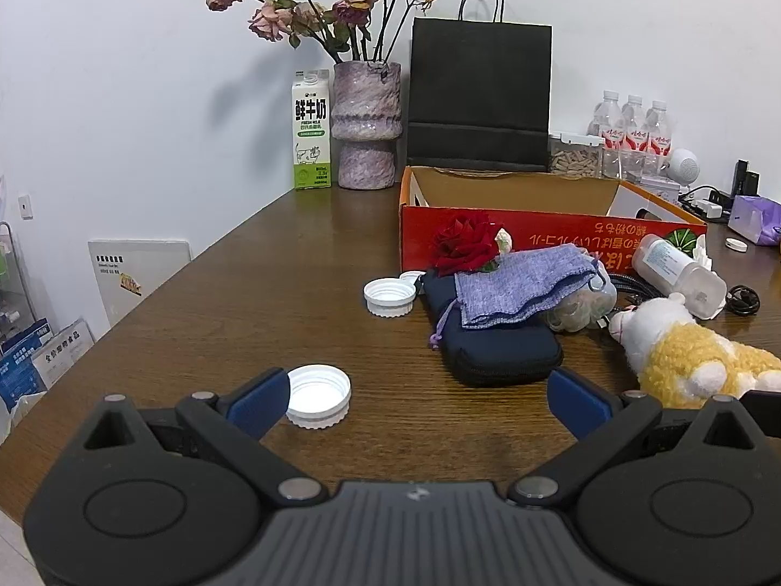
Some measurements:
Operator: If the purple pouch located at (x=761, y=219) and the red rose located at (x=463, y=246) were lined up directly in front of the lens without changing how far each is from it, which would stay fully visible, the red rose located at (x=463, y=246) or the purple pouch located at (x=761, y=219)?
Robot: the red rose
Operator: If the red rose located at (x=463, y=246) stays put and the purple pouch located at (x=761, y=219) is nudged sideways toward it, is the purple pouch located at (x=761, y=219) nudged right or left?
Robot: left
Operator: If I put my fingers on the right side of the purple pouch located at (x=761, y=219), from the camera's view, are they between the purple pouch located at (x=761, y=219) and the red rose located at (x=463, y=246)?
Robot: no
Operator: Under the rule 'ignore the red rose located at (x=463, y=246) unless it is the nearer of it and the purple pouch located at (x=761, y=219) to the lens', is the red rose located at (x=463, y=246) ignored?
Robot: no
